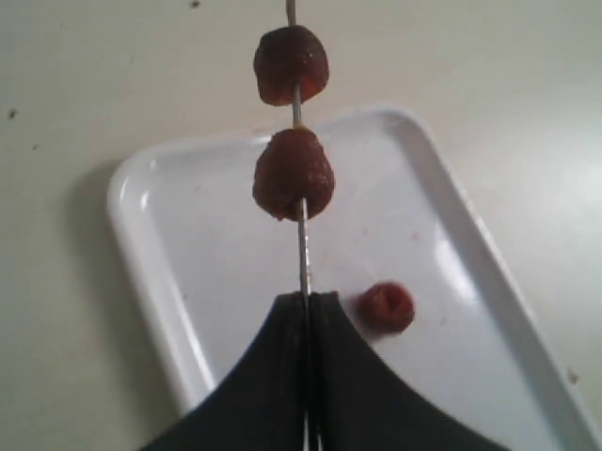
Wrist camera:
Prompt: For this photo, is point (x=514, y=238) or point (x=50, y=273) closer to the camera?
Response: Point (x=50, y=273) is closest.

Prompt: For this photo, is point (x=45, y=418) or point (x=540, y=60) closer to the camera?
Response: Point (x=45, y=418) is closest.

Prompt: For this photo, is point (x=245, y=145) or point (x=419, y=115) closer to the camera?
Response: Point (x=245, y=145) is closest.

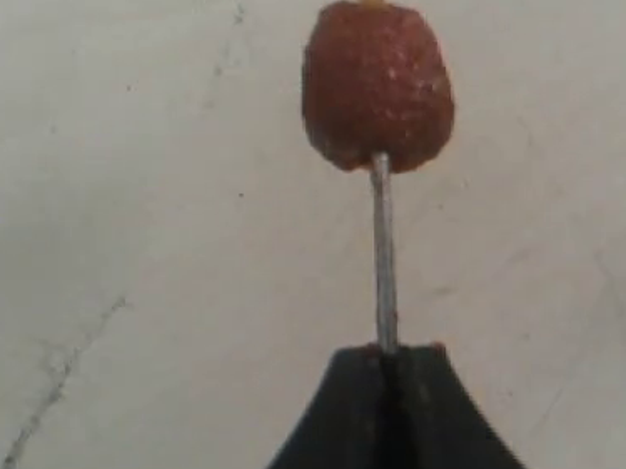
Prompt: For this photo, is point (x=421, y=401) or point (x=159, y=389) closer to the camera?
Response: Point (x=421, y=401) is closest.

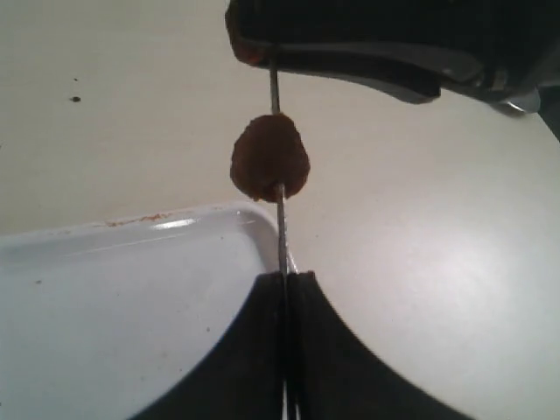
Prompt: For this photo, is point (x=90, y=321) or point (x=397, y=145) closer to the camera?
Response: Point (x=90, y=321) is closest.

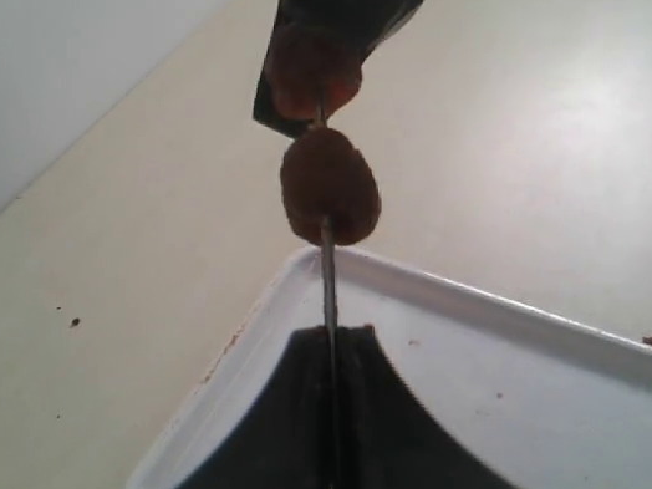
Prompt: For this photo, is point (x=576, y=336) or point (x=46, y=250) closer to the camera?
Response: Point (x=576, y=336) is closest.

